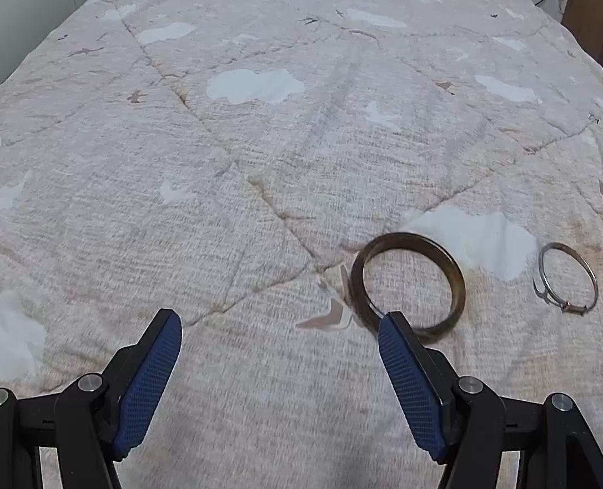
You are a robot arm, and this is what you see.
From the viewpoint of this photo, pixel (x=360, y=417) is 16.1 centimetres away.
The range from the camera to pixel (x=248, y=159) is 26.2 centimetres.
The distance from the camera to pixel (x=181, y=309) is 18.4 centimetres.
